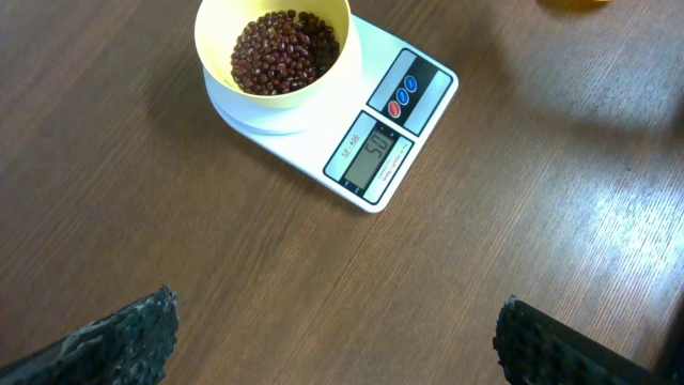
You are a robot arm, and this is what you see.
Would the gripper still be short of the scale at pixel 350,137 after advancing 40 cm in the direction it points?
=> no
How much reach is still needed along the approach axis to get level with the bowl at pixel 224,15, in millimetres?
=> Depth-wise, along the approach, the bowl at pixel 224,15 lies in front of the fingers by 248 mm.
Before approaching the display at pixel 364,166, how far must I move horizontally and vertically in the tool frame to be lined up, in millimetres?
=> To line the gripper up with the display at pixel 364,166 in its own frame, it should move 20 mm to the right and 40 mm down.
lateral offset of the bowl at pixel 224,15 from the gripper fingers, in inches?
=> The left/right displacement of the bowl at pixel 224,15 relative to the tool tip is 3.8 in to the left.
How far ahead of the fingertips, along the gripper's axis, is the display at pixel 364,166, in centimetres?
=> The approach depth from the fingertips to the display at pixel 364,166 is about 21.1 cm.
